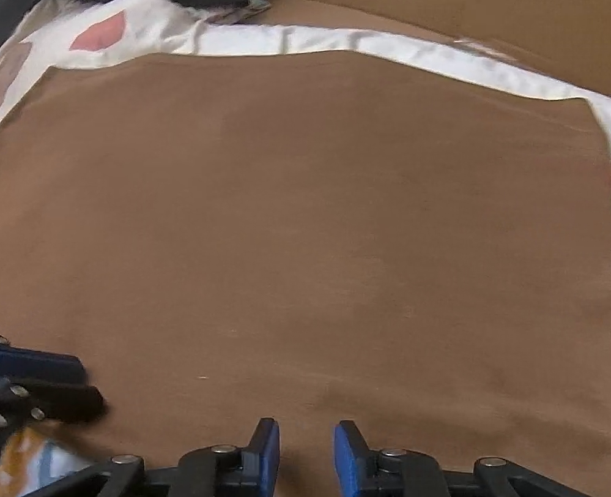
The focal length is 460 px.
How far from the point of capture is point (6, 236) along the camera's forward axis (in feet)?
0.913

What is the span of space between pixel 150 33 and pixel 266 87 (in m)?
0.228

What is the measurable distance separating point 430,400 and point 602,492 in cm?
8.4

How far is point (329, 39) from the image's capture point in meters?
0.422

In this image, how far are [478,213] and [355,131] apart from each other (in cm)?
10.2

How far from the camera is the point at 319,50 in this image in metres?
0.379

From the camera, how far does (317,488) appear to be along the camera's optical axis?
15.7 cm

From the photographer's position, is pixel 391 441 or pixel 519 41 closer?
pixel 391 441

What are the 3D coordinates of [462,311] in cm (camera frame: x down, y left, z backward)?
(2.7, -7.1, -19.8)

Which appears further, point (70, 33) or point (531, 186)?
point (70, 33)

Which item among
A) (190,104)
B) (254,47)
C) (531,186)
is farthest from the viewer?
(254,47)

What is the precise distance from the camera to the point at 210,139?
1.043 feet

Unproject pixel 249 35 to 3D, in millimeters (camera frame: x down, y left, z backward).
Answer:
(-233, 60, -454)

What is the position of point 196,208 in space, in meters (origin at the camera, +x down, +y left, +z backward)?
(-0.025, 0.066, -0.270)

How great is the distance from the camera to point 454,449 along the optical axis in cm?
15.9

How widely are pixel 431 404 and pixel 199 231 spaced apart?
158 millimetres

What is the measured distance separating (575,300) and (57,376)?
0.250 m

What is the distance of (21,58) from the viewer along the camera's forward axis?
508 mm

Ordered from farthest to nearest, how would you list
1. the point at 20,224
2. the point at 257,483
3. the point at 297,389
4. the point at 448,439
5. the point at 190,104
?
the point at 190,104 → the point at 20,224 → the point at 297,389 → the point at 448,439 → the point at 257,483

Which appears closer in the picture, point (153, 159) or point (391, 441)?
point (391, 441)

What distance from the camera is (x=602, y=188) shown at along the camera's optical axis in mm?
233

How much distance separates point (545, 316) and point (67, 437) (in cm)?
23.6

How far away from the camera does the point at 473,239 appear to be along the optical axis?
0.735ft
